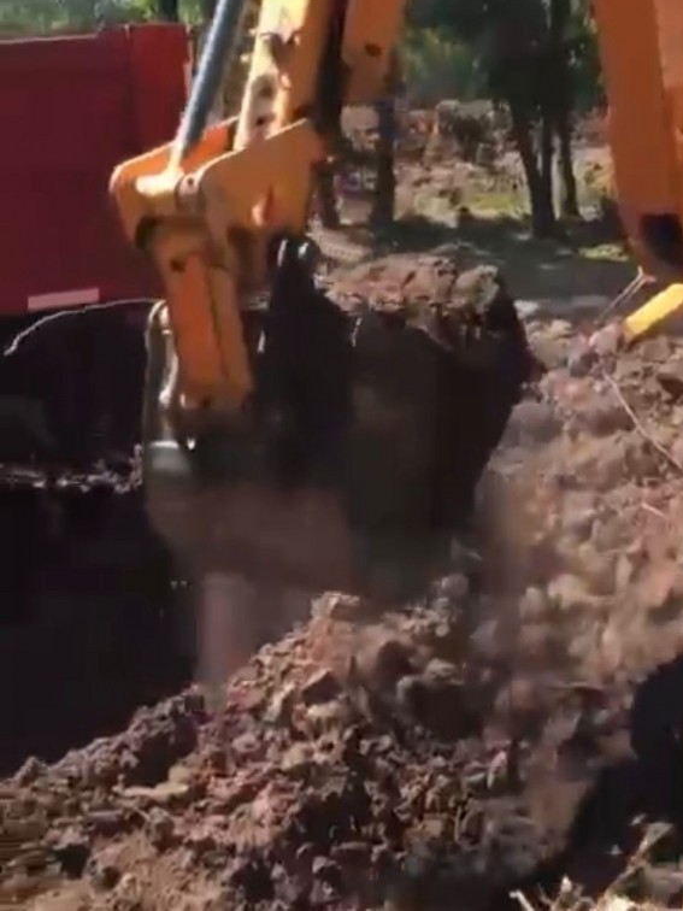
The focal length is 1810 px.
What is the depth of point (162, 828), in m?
4.363
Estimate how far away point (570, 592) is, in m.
4.832
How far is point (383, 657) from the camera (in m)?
4.613
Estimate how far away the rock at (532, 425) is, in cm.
609.4
